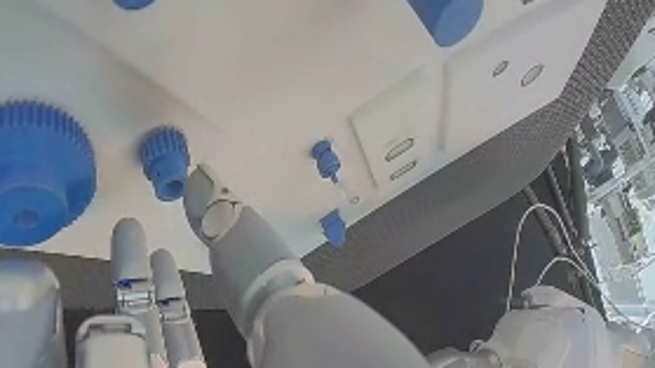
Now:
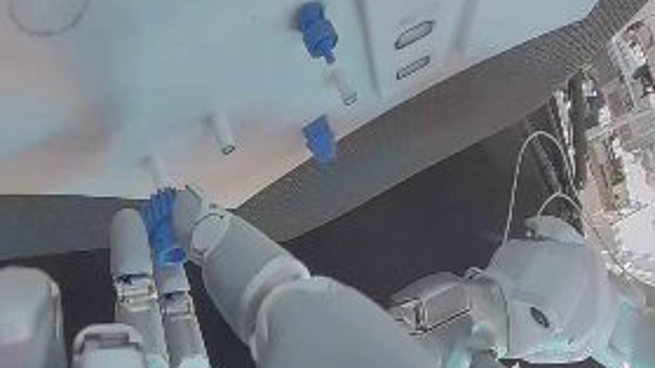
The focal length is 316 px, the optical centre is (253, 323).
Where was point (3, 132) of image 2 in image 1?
[110, 218]
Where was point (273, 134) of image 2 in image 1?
[296, 222]
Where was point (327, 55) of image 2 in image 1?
[333, 177]
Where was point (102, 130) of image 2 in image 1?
[174, 222]
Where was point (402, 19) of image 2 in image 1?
[388, 141]
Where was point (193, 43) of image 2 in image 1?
[242, 170]
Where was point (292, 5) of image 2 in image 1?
[307, 144]
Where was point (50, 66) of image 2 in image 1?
[151, 182]
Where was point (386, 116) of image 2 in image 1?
[388, 205]
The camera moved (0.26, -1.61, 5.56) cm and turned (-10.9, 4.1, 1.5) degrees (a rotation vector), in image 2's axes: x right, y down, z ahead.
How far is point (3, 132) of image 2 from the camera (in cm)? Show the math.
Match in image 1: (110, 218)
Lens distortion: too large to triangulate
Estimated depth ≈ 9.0 cm
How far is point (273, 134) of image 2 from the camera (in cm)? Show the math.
Match in image 1: (296, 222)
Lens distortion: too large to triangulate
Estimated depth ≈ 21.1 cm
